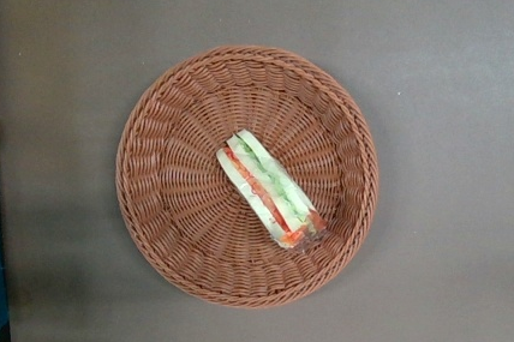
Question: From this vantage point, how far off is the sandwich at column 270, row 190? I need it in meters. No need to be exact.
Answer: 0.48

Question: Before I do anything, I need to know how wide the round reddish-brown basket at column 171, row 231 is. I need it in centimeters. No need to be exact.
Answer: 29

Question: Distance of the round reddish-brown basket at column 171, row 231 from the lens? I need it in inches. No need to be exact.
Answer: 22

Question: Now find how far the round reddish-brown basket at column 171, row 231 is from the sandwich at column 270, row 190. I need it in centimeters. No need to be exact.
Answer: 16

